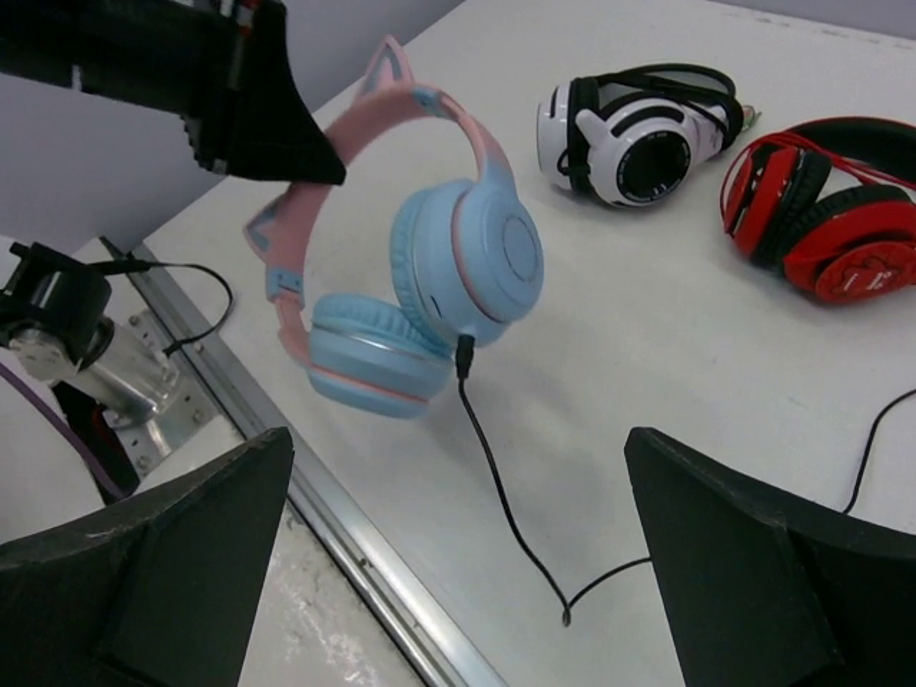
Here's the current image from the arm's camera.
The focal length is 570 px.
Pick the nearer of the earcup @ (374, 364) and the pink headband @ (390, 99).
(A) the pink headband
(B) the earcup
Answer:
B
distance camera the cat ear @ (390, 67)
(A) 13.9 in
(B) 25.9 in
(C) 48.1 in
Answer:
A
